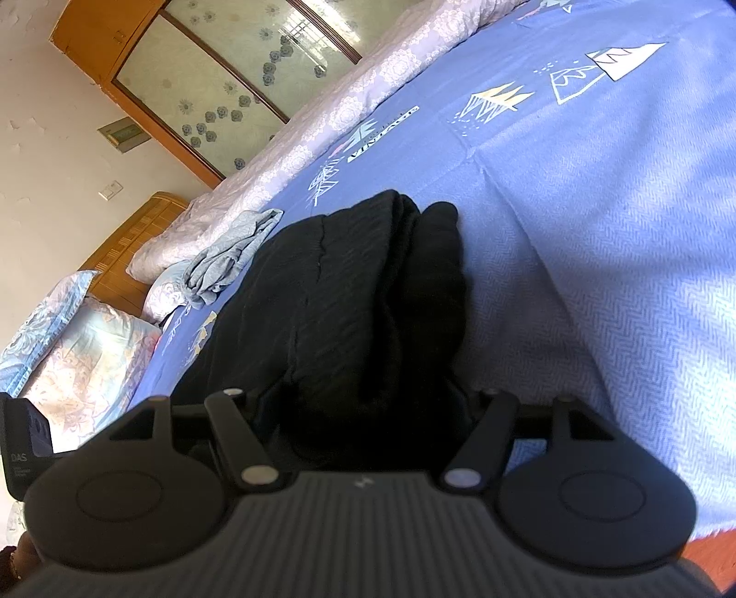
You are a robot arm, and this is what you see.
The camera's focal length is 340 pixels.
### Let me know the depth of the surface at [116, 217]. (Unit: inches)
58.4 inches

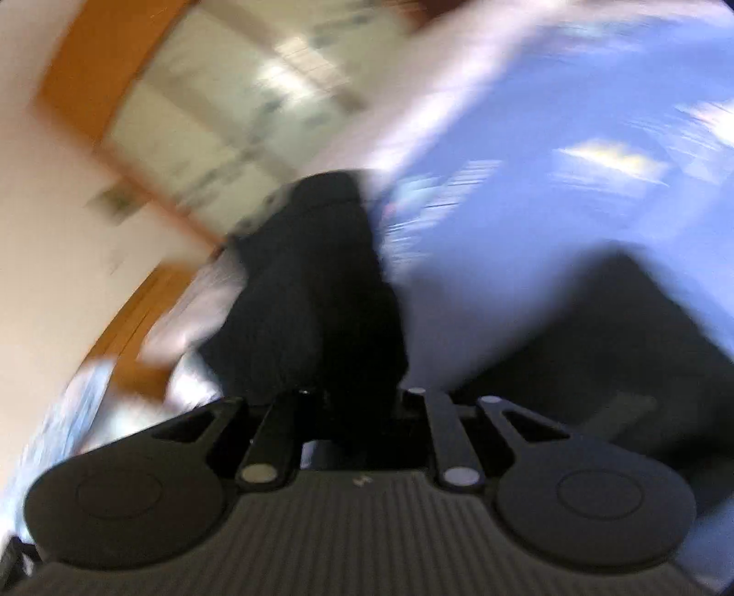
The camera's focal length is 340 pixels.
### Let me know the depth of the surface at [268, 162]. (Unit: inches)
82.0 inches

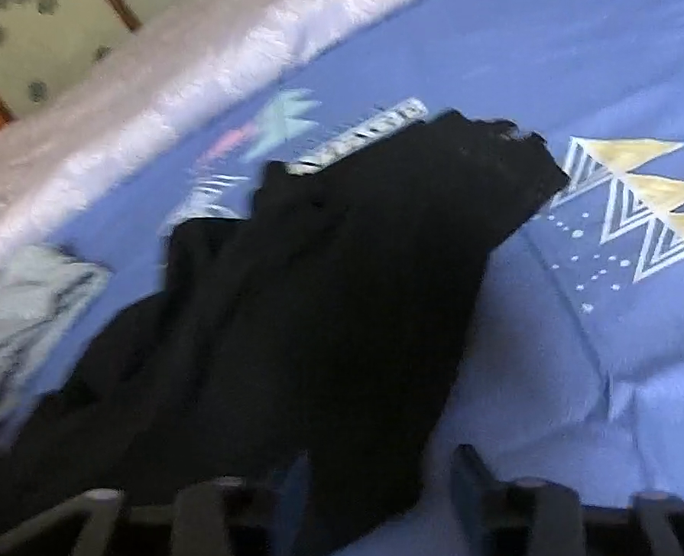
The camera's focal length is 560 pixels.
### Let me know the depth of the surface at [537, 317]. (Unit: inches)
9.3 inches

